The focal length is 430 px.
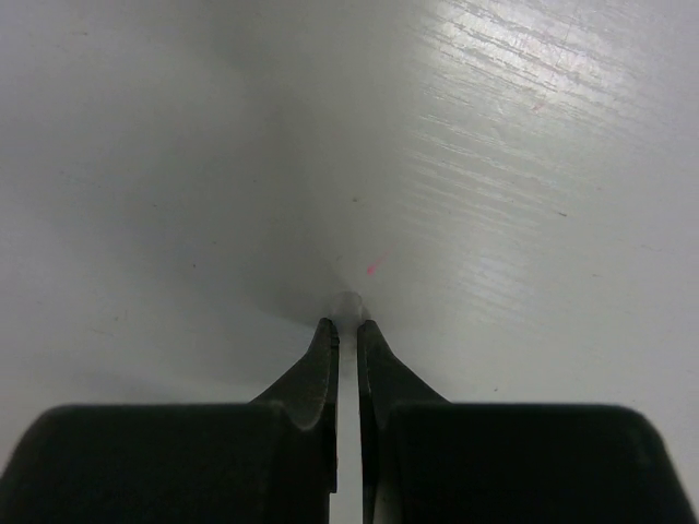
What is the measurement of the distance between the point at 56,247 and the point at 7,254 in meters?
0.018

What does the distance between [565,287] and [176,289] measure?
128 mm

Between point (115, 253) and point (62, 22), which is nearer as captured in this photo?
point (62, 22)

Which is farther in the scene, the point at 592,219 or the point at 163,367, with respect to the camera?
the point at 163,367

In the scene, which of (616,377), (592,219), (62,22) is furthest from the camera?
(616,377)

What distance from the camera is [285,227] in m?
0.131

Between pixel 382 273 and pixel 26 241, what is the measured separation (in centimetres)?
11.5

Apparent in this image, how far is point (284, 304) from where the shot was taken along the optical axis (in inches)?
5.71

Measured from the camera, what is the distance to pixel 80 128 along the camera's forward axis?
119 millimetres

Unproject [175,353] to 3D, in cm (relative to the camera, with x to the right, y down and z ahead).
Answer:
(-6.6, 3.3, 15.8)

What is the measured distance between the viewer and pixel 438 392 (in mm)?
162

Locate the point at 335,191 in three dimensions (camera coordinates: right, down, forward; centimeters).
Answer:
(-0.6, -2.1, 12.5)

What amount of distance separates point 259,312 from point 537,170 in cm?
9.8

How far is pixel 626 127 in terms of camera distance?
0.113 m

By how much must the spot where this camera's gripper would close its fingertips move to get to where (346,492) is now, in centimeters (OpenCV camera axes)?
(-0.2, 8.1, 4.6)

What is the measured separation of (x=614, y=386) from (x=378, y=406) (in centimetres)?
12.6

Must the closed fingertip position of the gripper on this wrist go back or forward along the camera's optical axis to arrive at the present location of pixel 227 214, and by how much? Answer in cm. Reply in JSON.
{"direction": "back", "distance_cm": 1.9}

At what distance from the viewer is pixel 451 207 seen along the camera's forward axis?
4.98 inches

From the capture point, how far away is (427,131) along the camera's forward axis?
0.116 meters

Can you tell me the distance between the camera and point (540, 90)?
0.360ft

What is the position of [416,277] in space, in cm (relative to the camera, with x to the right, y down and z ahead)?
(2.0, 0.4, 13.9)

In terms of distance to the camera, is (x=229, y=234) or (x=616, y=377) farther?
(x=616, y=377)

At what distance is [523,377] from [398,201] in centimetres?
8.4

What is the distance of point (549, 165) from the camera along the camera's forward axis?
11.9 cm

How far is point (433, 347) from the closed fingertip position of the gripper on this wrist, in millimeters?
30

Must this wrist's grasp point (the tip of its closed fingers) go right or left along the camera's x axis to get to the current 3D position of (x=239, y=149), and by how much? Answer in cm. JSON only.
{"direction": "left", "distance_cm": 3.0}

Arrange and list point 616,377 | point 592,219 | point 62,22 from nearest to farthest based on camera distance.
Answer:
point 62,22 < point 592,219 < point 616,377
